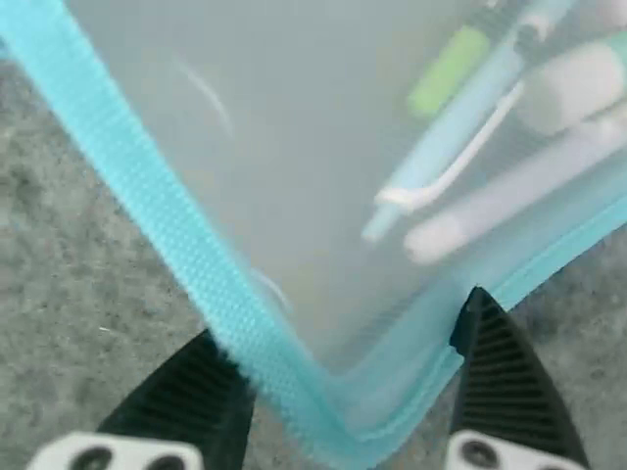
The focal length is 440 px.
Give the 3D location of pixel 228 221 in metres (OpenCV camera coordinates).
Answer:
(-0.030, -0.004, 0.142)

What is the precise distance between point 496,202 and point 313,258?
0.065 m

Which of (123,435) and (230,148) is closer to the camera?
(123,435)

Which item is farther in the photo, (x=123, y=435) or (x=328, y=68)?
(x=328, y=68)

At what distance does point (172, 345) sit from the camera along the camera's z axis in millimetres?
156

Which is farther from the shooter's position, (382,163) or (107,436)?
(382,163)

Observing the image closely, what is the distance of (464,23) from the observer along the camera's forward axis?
144mm

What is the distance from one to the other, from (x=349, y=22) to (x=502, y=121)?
60mm

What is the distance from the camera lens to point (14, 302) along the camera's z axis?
14.7 cm

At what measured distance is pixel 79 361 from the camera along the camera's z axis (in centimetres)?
15.4

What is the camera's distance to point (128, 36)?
0.132m

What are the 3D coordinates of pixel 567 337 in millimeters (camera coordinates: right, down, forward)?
(95, 40, 172)

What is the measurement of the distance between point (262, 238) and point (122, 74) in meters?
0.064

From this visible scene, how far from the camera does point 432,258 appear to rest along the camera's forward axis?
153 mm

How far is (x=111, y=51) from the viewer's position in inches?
5.08

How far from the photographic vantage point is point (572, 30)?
0.485 feet

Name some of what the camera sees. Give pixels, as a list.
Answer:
- teal zip band (168, 206)

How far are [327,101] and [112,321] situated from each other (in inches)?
4.11
